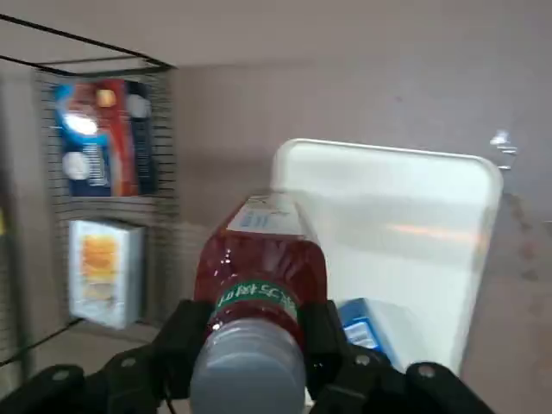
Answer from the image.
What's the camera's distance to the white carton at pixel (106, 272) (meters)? 0.496 meters from the camera.
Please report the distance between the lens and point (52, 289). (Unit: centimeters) Its depth is about 60.2 centimeters.
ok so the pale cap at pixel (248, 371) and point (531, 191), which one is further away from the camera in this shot My answer is point (531, 191).
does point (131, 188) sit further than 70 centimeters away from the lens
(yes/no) no
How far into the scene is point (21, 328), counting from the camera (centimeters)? That's 64.0 centimeters.
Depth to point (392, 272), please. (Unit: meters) It's about 0.429 meters away.
